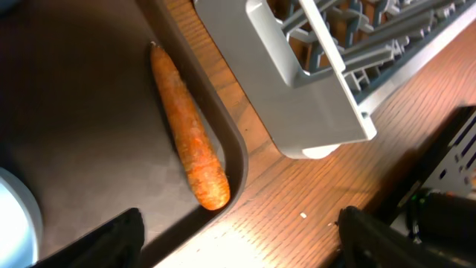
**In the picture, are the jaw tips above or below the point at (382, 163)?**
Below

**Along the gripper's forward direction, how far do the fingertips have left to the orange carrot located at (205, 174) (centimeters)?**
7.1

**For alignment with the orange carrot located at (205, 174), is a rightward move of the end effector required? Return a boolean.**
False

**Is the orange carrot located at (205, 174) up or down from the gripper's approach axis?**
down

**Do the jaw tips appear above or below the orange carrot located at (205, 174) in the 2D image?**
Below

